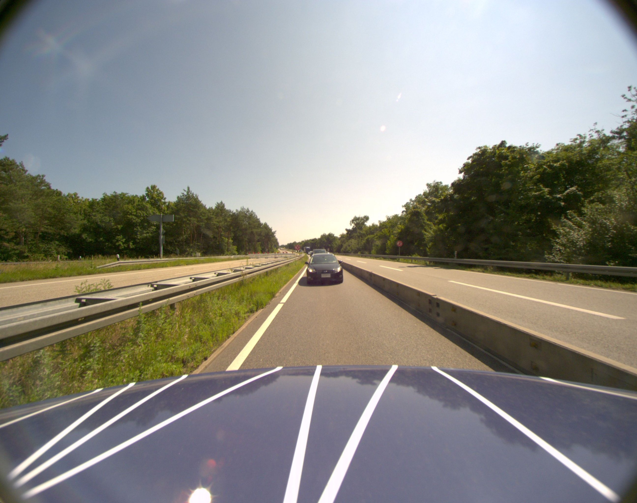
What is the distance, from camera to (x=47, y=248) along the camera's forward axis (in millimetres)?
33458

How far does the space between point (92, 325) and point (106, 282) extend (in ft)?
36.5

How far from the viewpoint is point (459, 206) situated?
77.3 ft

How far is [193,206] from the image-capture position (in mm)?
47058

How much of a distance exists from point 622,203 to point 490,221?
1088cm

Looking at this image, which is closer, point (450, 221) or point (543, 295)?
point (543, 295)

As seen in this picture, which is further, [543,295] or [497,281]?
[497,281]

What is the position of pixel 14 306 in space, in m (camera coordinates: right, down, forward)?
(-8.15, 1.39, 5.98)

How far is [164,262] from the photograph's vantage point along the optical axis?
21881 millimetres

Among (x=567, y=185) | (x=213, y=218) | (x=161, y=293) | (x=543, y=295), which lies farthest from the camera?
(x=213, y=218)

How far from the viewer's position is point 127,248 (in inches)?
1732

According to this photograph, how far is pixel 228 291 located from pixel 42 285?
1042 cm

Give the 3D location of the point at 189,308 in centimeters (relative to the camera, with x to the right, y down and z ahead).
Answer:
(-294, 122, 504)

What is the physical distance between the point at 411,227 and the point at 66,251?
54.4 meters

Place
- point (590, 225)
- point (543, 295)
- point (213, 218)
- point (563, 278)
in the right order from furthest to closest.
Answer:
1. point (213, 218)
2. point (590, 225)
3. point (563, 278)
4. point (543, 295)

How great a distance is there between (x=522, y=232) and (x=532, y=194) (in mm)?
2994

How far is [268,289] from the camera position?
315 inches

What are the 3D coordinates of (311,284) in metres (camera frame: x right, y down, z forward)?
(-0.38, 1.45, 10.64)

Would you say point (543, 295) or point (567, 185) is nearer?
point (543, 295)

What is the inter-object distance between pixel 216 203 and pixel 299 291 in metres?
58.3

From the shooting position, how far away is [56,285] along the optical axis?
32.9ft

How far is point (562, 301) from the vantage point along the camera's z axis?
674cm

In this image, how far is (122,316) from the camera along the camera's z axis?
115 inches
